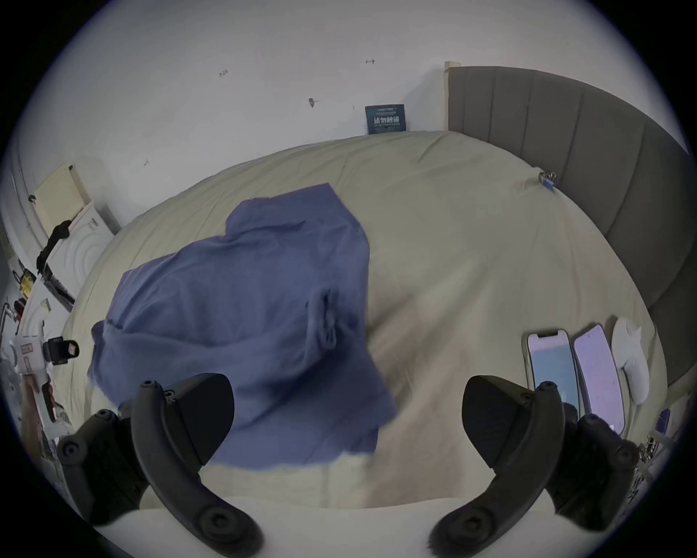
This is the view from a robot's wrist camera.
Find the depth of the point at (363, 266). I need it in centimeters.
Estimated at 23.4 centimeters.
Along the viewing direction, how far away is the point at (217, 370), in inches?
Roughly 7.6 inches.
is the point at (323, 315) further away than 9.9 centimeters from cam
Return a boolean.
true
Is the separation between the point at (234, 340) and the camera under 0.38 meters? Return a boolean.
true
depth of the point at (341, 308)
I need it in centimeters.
Looks like 20.4 centimeters.
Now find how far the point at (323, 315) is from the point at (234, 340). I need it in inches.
About 4.4 inches, straight-line.
